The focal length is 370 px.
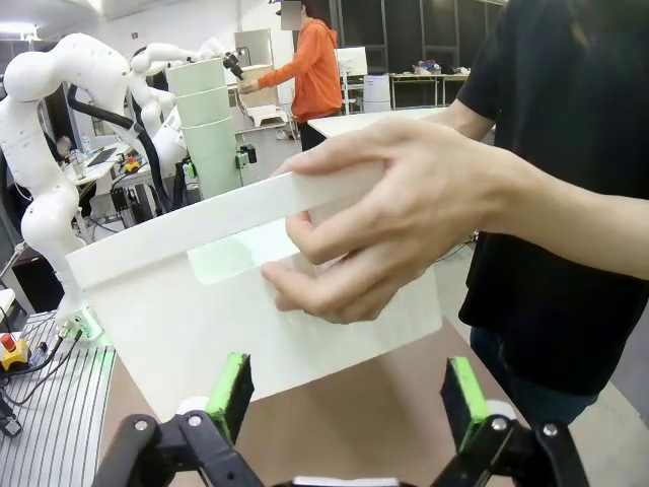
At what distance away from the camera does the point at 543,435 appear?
82mm

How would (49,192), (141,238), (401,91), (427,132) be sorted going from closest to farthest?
(427,132) → (141,238) → (49,192) → (401,91)

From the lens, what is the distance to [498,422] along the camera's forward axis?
9.1 cm

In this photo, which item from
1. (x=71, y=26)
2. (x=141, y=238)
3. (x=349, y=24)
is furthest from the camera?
(x=349, y=24)

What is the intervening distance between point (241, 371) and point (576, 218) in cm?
22.2

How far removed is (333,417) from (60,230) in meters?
0.68

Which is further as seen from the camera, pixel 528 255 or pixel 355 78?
pixel 355 78

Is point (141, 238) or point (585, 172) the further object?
point (585, 172)

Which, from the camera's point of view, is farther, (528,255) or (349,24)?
(349,24)

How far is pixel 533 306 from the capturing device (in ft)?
1.56

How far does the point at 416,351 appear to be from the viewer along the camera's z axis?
1.838 ft

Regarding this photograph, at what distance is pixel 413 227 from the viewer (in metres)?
0.19

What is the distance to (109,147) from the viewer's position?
2672mm

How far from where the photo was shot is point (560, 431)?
82 millimetres

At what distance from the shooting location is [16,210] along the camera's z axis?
2.13 metres

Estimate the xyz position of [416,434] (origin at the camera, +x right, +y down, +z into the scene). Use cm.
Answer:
(12.1, 23.8, 43.3)

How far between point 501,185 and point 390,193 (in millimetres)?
69

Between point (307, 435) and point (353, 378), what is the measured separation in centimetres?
11.6

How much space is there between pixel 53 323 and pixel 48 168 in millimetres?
512

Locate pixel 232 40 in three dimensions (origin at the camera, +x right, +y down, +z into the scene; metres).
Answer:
(-1.417, -3.314, 4.864)

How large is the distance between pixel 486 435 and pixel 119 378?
25.08 inches

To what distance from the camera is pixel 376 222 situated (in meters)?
0.19

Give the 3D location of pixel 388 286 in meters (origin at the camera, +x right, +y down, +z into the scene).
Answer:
(0.038, 0.019, 0.210)
